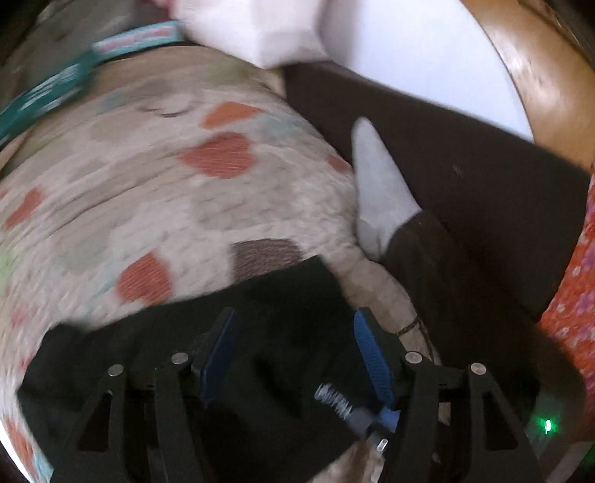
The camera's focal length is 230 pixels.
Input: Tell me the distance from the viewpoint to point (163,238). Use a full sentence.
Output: From the lens, point (163,238) is about 210 millimetres away.
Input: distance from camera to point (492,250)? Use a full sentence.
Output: The image puts point (492,250) at a depth of 198 millimetres.
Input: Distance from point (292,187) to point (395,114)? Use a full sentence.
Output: The Euclidean distance from point (395,114) to point (292,187) measures 190 millimetres.
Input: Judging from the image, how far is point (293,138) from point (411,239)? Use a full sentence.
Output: Measured point to point, point (293,138) and point (411,239) are 220 millimetres apart.
